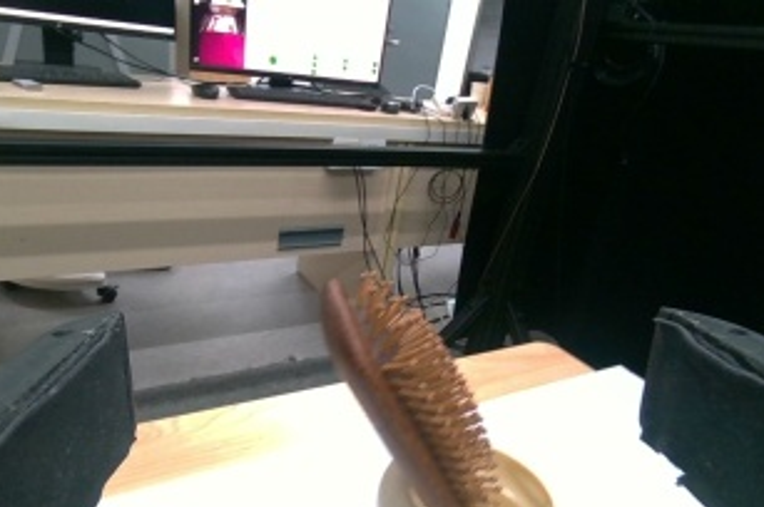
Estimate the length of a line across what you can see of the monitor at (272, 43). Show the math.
Real span: about 60.5 cm
Opposite edges: (190, 43), (384, 43)
Span in pixels = 384 - 190 = 194 px
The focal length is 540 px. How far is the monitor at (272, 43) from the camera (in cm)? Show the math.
Distance = focal length * real span / span in pixels = 540 * 60.5 / 194 = 168.4 cm
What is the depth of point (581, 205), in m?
1.440
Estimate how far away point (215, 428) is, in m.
0.465
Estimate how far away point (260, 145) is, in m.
1.061
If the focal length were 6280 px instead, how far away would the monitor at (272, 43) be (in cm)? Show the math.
Distance = focal length * real span / span in pixels = 6280 * 60.5 / 194 = 1958.5 cm
